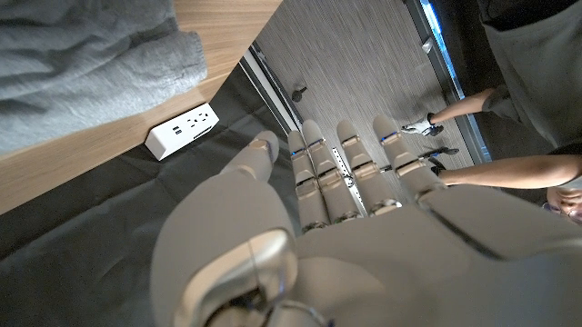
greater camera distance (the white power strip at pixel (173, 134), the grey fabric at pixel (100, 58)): The white power strip
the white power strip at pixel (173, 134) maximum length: 0.146m
